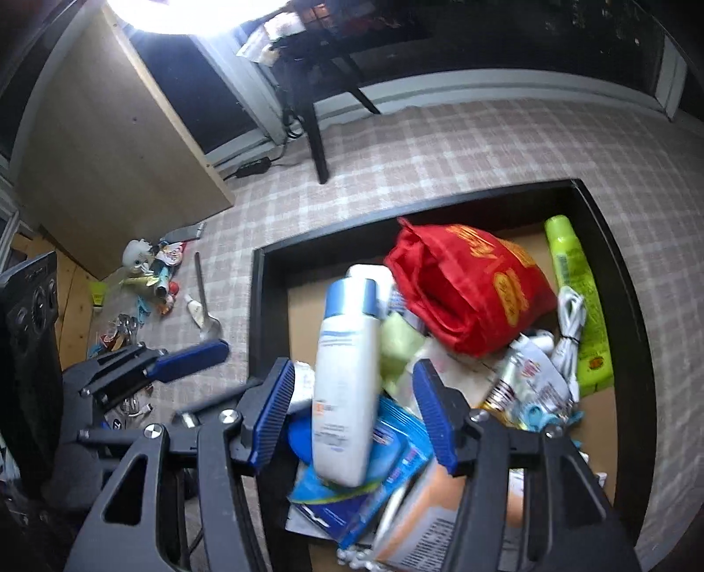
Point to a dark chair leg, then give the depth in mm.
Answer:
[317,141], 276 mm

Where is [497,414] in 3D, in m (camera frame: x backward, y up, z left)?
(-0.127, -0.069, -0.083)

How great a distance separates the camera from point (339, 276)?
0.253 meters

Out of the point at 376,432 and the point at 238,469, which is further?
the point at 376,432

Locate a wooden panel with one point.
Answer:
[110, 154]

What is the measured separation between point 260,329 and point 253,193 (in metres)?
0.230

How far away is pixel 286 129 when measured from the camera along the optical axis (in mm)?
365

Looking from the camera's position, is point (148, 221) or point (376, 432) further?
point (148, 221)

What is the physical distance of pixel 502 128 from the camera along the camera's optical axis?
0.259 m

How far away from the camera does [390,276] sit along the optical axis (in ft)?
0.618

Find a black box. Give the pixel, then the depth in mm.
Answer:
(258, 308), 217 mm

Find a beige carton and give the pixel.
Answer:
(431, 515)

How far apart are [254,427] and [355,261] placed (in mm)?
197

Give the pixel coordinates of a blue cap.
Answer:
(352, 297)

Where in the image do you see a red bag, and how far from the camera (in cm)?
(471, 291), 14.6 cm

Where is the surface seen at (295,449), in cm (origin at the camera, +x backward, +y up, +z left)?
(-19.0, -12.7, 4.6)

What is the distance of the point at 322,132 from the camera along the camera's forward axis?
1.160 feet

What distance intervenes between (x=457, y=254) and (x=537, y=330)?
0.081 metres

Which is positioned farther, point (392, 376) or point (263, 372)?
point (263, 372)

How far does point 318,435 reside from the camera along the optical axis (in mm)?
154

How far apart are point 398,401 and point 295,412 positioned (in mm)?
84

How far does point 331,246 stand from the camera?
0.777ft

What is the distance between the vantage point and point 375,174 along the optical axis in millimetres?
289
